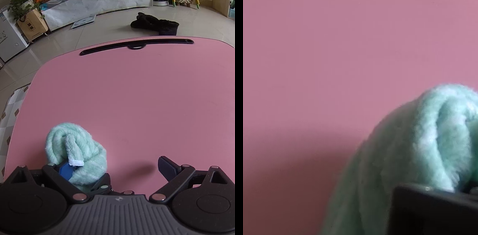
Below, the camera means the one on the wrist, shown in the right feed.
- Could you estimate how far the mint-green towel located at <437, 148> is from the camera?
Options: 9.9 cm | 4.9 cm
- 9.9 cm
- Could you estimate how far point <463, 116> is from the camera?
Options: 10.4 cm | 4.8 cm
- 10.4 cm
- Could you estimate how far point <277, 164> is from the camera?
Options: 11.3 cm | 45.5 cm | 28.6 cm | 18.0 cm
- 18.0 cm
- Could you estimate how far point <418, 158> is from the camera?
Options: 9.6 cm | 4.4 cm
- 9.6 cm
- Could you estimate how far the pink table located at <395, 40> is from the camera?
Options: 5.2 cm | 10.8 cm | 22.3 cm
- 22.3 cm
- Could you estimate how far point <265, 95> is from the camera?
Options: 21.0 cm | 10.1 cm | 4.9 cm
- 21.0 cm
